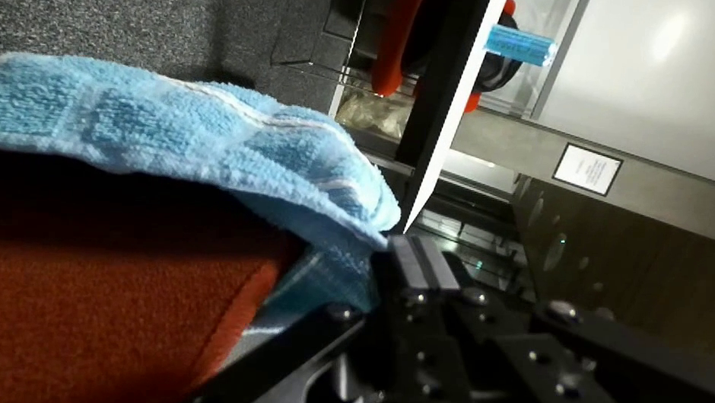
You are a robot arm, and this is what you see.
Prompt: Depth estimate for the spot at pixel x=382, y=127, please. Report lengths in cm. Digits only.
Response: 287

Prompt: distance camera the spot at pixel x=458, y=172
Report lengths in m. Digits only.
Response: 7.44

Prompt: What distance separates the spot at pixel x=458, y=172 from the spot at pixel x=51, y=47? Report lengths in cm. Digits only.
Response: 678

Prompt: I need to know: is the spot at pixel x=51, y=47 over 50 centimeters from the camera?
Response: yep

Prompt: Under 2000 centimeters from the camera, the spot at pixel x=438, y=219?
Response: yep

